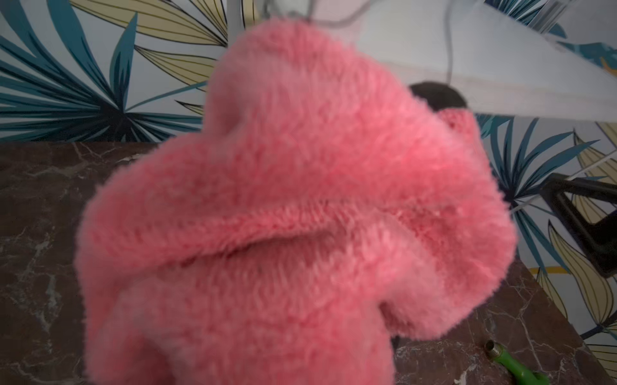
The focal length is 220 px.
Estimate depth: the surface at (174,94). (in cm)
41 centimetres
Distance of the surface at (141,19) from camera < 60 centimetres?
yes
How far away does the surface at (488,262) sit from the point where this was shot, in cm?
7 centimetres
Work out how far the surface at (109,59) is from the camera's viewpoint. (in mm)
338 millimetres
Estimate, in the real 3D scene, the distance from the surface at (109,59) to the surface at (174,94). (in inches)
4 inches
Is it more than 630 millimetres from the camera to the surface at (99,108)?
no
